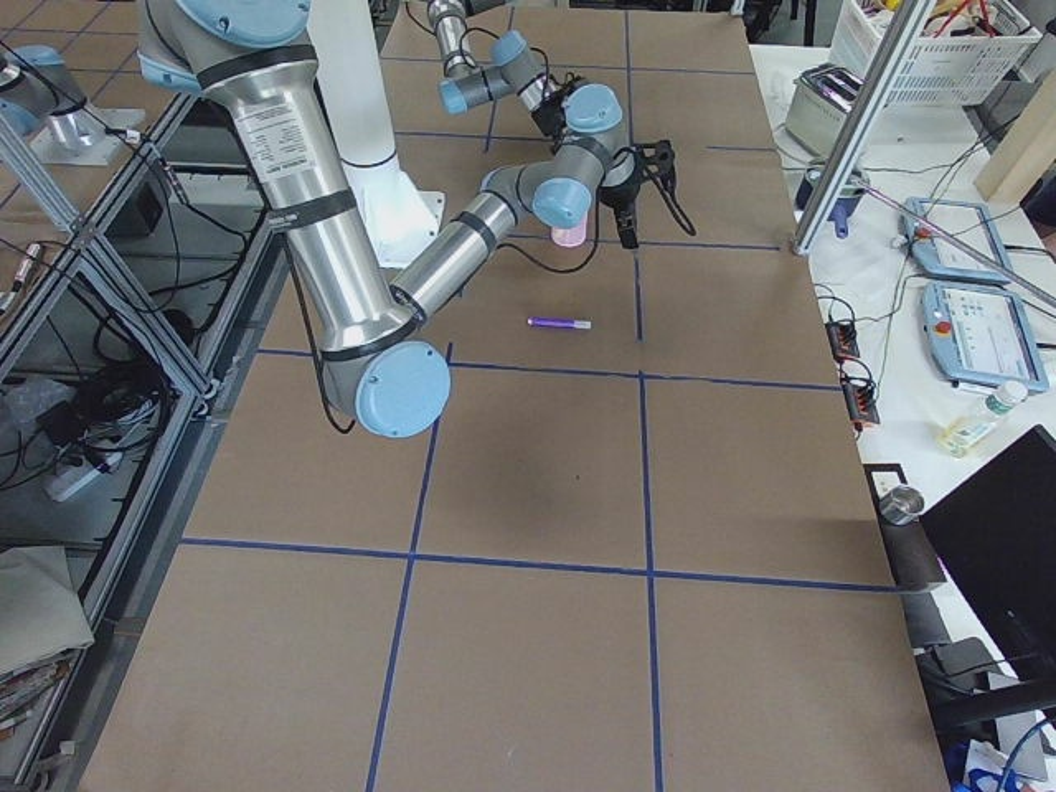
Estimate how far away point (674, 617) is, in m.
0.967
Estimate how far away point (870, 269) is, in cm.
156.2
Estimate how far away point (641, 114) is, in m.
1.779
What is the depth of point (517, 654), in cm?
93.4
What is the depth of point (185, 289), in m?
2.358
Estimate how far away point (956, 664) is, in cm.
101.1
